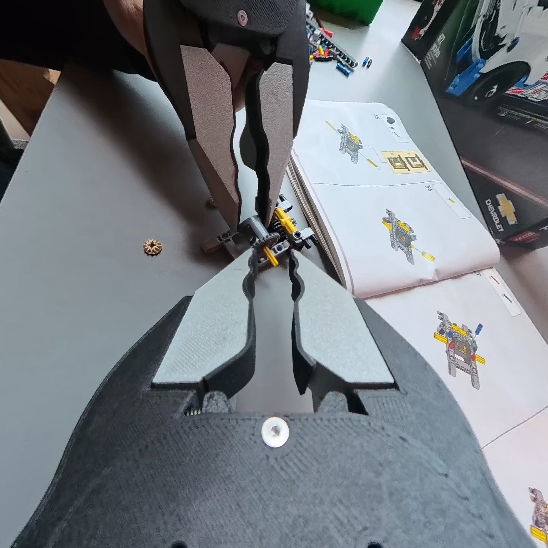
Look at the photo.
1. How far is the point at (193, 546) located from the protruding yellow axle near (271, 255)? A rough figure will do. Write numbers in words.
Fifteen centimetres.
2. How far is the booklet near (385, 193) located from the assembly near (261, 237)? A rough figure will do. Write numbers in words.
Seventeen centimetres.
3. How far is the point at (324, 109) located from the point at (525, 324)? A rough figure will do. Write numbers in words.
Thirty-three centimetres.
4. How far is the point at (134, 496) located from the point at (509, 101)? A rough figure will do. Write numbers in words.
Forty-six centimetres.
